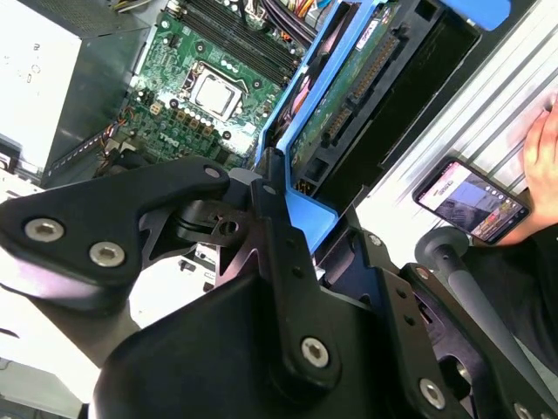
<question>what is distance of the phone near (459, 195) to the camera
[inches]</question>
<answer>18.8 in</answer>
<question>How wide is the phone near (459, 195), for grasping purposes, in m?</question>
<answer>0.080 m</answer>
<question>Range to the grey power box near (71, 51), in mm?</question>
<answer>263 mm</answer>
